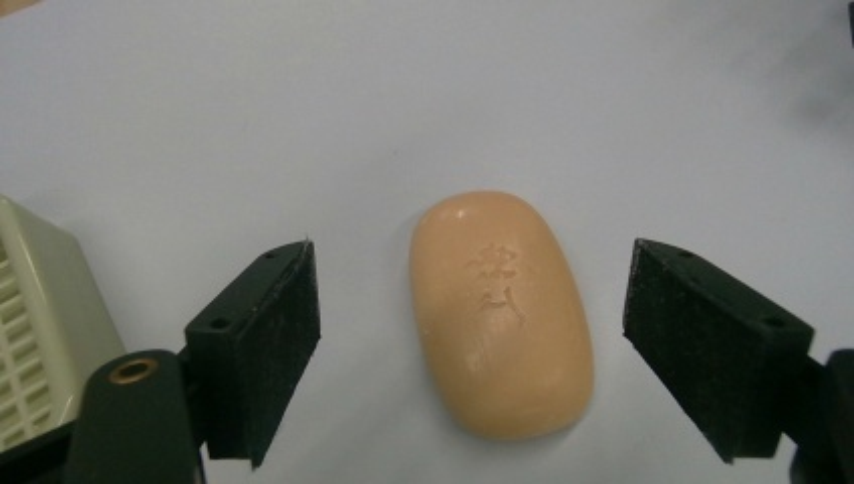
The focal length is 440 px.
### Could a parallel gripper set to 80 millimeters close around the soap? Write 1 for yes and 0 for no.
1

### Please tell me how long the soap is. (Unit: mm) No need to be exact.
89 millimeters

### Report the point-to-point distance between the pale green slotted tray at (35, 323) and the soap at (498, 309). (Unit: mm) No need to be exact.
151 millimeters

